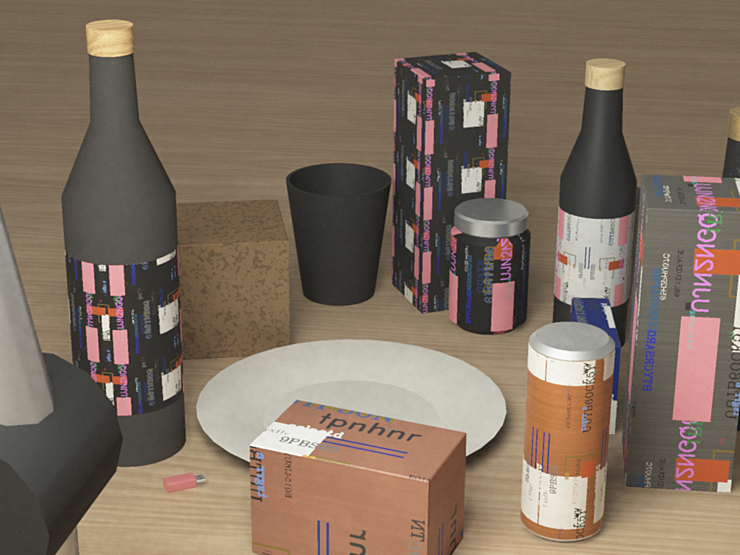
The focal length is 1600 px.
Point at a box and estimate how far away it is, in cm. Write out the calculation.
Pixel: (684, 336)
Edges: (675, 489), (698, 176)
Size in the image = √((698 − 675)² + (489 − 176)²) = 314 px
True size ≈ 21.1 cm
Depth = focal length × true size ÷ size in the image = 1600 × 21.1 ÷ 314 = 107.5 cm
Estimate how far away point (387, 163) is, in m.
1.736
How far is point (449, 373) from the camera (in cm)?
121.9
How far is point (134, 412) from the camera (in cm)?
109.2
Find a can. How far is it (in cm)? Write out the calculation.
Pixel: (566, 431)
Edges: (562, 542), (572, 322)
Size in the image = √((572 − 562)² + (542 − 322)²) = 220 px
True size ≈ 14.0 cm
Depth = focal length × true size ÷ size in the image = 1600 × 14.0 ÷ 220 = 101.8 cm
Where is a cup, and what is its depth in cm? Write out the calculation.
Pixel: (338, 230)
Edges: (338, 163), (338, 305)
Size in the image = 305 − 163 = 142 px
True size ≈ 12.8 cm
Depth = focal length × true size ÷ size in the image = 1600 × 12.8 ÷ 142 = 144.2 cm
